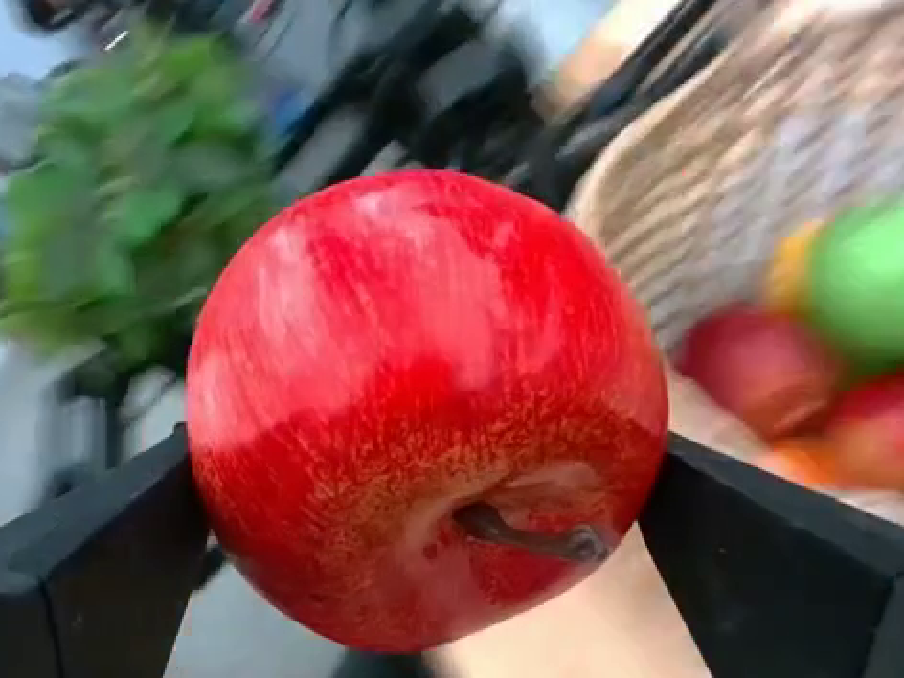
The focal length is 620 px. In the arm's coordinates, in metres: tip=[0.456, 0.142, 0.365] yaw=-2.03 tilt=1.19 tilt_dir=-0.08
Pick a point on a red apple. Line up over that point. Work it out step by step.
Red apple: pixel (428, 378)
Spot straight below the gripper: (431, 445)
Error right in the image ≈ 0.021 m
Error up in the image ≈ -0.011 m, ignoring height (the point only appears above the landing spot because of the viewpoint)
Image right, in the arm's axes = (cos(yaw), sin(yaw)) = (cos(-2.03), sin(-2.03)) = (-0.443, -0.896)
Image up, in the arm's axes = (-sin(yaw), cos(yaw)) = (0.896, -0.443)
Move = error right · image right + error up · image up = 0.021 · (-0.443, -0.896) + (-0.011) · (0.896, -0.443) = (-0.019, -0.014) m
Target = tip + move = (0.456, 0.142) + (-0.019, -0.014) = (0.437, 0.128) m
Distance to move = √((-0.019)² + (-0.014)²) = 0.024 m
Lined up already (within 0.02 m)? 0.024 ≥ 0.02, so no
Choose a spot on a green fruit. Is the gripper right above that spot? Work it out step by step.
Green fruit: pixel (901, 249)
Spot straight below the gripper: (431, 445)
Error right in the image ≈ 0.112 m
Error up in the image ≈ 0.169 m
Image right, in the arm's axes = (cos(yaw), sin(yaw)) = (cos(-2.03), sin(-2.03)) = (-0.443, -0.896)
Image up, in the arm's axes = (-sin(yaw), cos(yaw)) = (0.896, -0.443)
Move = error right · image right + error up · image up = 0.112 · (-0.443, -0.896) + 0.169 · (0.896, -0.443) = (0.102, -0.175) m
Target = tip + move = (0.456, 0.142) + (0.102, -0.175) = (0.558, -0.033) m
Distance to move = √(0.102² + (-0.175)²) = 0.203 m
Lined up (within 0.02 m)? 0.203 ≥ 0.02, so no
